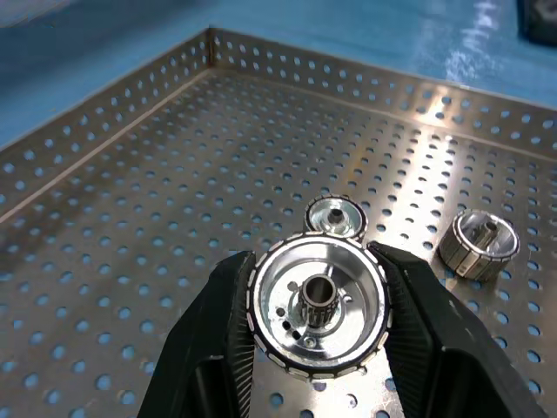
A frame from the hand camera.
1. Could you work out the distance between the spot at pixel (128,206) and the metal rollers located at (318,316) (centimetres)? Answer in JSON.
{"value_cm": 20.2}
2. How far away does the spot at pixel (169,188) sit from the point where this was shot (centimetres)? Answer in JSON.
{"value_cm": 26.0}
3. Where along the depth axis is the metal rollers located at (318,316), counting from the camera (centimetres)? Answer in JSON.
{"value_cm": 8.7}
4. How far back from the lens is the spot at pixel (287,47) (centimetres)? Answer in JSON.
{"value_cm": 34.3}
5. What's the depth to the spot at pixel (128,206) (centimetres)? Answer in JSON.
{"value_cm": 24.7}
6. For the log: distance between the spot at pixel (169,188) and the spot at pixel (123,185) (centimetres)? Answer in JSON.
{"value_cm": 3.6}
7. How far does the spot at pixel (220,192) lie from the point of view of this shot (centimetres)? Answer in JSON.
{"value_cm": 25.8}
